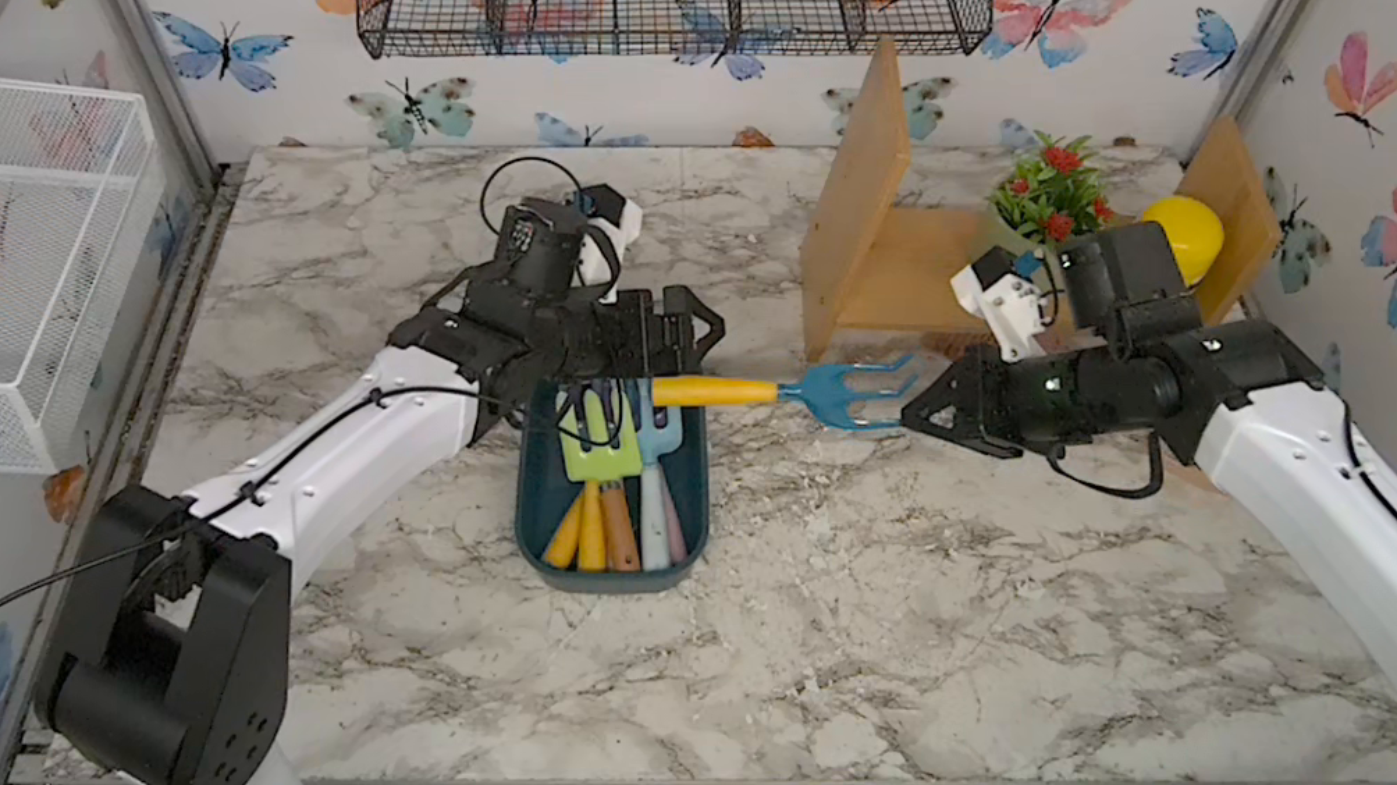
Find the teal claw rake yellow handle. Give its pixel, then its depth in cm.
(592, 505), 91.9 cm
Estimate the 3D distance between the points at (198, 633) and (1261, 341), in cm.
55.8
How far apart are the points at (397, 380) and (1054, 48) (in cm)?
87.1
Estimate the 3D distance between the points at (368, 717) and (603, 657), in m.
0.195
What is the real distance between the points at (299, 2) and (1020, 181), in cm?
74.5
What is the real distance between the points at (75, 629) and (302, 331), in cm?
63.8
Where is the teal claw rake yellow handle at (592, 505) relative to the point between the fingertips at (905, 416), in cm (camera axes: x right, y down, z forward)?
-24.6, 9.5, 11.9
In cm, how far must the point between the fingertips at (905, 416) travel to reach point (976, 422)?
11.1
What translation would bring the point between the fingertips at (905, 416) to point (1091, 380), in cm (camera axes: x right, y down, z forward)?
8.5, -4.2, -13.7
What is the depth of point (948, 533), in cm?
94.3
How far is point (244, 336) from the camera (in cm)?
108.5
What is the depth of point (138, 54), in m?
1.099
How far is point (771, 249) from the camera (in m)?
1.159
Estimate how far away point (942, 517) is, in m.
0.956
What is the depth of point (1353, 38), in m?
1.009
